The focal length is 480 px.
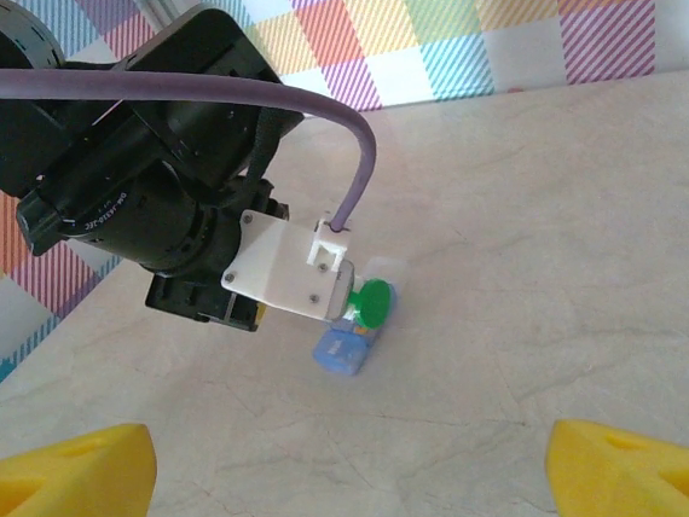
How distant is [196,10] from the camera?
0.22 meters

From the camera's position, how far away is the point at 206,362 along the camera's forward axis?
46.7 cm

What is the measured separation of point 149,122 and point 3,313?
623 millimetres

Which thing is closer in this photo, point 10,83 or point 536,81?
point 10,83

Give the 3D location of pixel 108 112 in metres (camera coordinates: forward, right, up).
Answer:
(0.215, -0.108, 0.066)

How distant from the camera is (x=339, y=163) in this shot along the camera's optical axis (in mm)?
654

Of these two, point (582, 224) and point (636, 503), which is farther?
point (582, 224)

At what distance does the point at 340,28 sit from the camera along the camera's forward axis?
2.203ft

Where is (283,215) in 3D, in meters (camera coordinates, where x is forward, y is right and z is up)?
(0.340, -0.044, 0.030)

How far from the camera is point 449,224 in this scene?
0.47 metres

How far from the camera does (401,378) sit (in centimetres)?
36.1

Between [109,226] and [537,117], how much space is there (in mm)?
477

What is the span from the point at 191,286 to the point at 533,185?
33.1 centimetres

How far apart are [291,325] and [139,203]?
0.25 meters

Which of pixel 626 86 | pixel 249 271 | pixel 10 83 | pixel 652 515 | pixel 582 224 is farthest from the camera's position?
pixel 626 86

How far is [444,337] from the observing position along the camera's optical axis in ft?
1.22

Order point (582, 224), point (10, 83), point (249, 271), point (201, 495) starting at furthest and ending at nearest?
point (582, 224), point (201, 495), point (249, 271), point (10, 83)

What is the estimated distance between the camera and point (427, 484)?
0.29 m

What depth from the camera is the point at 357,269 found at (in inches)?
18.71

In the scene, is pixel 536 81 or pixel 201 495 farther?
pixel 536 81

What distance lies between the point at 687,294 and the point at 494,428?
0.16 m

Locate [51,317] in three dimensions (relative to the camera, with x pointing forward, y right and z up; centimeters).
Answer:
(71.7, -45.0, -9.0)

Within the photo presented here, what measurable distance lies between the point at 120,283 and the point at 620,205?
2.023ft
